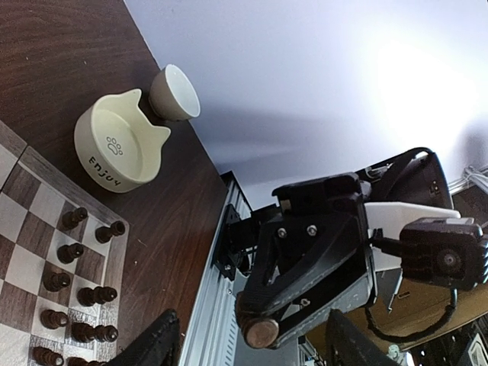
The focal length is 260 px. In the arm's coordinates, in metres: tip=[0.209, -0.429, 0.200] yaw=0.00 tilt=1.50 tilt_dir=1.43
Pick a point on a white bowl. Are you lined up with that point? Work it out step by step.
White bowl: at (173, 98)
Spot straight below the gripper: (62, 342)
Gap right in the image ≈ -0.066 m (measured parallel to the ground, though from here the point appears right of the landing spot)
Gap up in the image ≈ 0.374 m
Image right, in the arm's axes = (cos(yaw), sin(yaw)) = (cos(0.00), sin(0.00)) = (1.000, 0.000)
Image up, in the arm's axes = (-sin(yaw), cos(yaw)) = (0.000, 1.000)
Move = gap right * image right + gap up * image up = -0.066 * (1.000, 0.000) + 0.374 * (0.000, 1.000) = (-0.066, 0.374) m
New position = tip + move = (0.209, -0.429) + (-0.066, 0.374) = (0.143, -0.055) m
Distance to move = sqrt((-0.066)^2 + 0.374^2) = 0.380 m
Lined up (within 0.02 m)? 0.380 >= 0.02, so no
